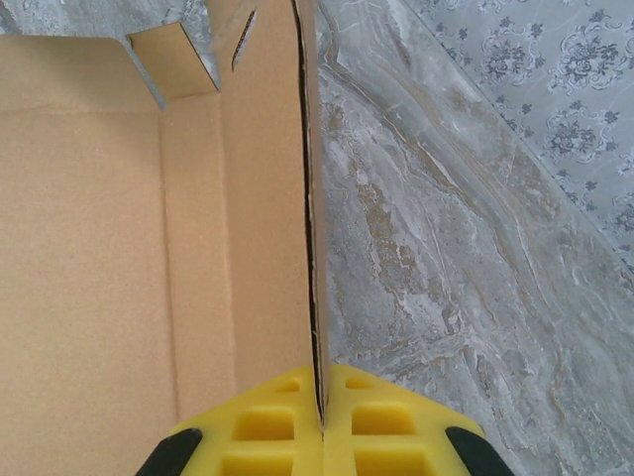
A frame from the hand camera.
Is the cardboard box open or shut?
The cardboard box is open.
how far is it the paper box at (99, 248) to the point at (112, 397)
9.9 cm
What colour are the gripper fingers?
Yellow
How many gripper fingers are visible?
Two gripper fingers are visible.
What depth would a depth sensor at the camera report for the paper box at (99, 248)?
25.7 cm
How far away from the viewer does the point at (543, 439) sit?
37.2 cm
